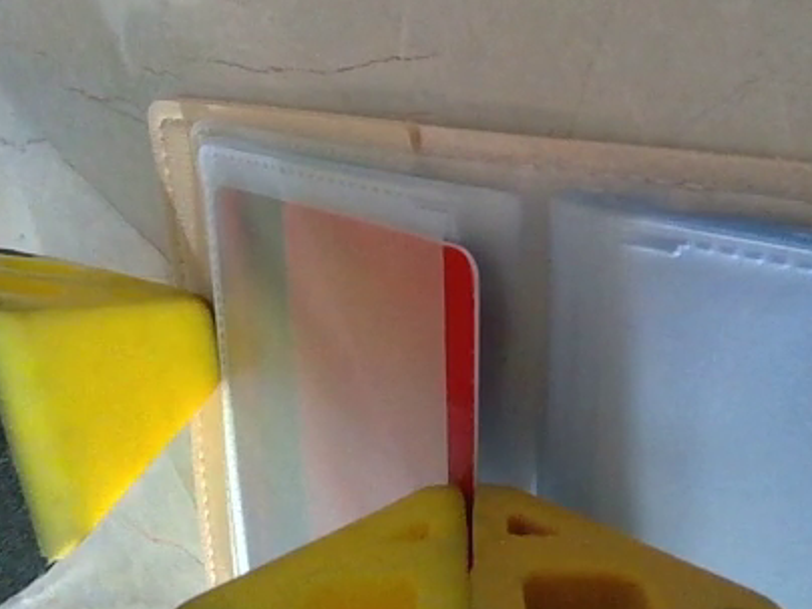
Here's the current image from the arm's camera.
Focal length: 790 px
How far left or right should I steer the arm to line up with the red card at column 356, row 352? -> Left by 1.6 centimeters
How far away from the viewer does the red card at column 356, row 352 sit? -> 11.1 centimeters
